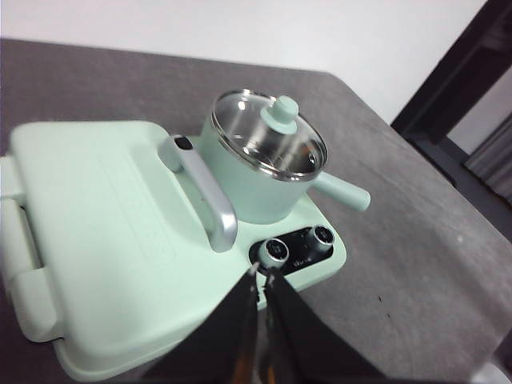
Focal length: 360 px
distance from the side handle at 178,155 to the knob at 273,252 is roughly 0.148 m
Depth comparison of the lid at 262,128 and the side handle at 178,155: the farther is the lid.
